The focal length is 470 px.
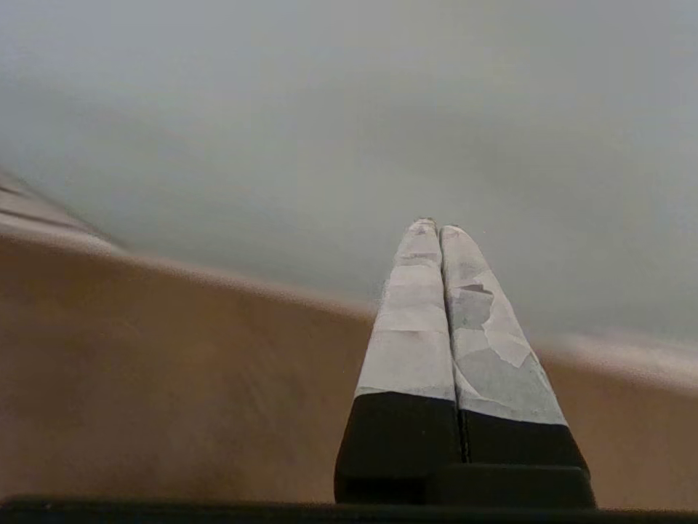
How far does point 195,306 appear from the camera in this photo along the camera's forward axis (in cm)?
98.7

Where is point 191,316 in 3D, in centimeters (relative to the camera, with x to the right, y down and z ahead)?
(-31.8, 11.2, 98.1)

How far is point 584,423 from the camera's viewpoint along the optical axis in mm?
936

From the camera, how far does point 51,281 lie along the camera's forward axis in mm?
1000

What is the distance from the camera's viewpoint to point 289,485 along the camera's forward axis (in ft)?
2.922

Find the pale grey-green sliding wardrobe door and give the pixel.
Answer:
[478, 108]

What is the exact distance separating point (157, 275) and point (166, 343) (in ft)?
0.474

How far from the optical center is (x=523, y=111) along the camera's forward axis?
26.6 cm

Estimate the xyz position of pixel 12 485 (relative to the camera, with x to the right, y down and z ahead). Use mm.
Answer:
(-603, 402, 891)

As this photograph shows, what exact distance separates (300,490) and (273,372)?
0.745 ft

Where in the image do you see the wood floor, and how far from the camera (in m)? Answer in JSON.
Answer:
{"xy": [107, 378], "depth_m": 0.947}

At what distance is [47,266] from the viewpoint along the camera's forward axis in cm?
100.9

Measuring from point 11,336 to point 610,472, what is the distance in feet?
4.043

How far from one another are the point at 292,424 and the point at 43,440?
0.457 m

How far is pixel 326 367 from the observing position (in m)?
0.953

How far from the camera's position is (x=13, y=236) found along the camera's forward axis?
98.8 centimetres
